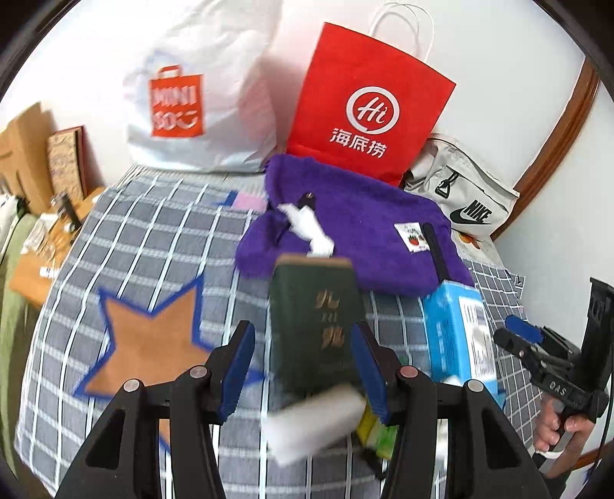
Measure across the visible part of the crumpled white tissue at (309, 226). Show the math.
Real size ≈ 3.3 cm
Edges: (297, 235), (318, 221)
Size in the image = √((318 − 297)² + (235 − 221)²) = 25 px
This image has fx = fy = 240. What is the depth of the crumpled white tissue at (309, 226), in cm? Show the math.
Distance = focal length × real size / size in the image = 240 × 3.3 / 25 = 31.7 cm
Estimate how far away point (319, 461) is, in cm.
16.7
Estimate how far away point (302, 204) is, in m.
0.34
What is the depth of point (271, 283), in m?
0.23
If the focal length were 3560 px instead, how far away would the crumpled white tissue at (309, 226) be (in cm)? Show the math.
Distance = focal length × real size / size in the image = 3560 × 3.3 / 25 = 469.9 cm
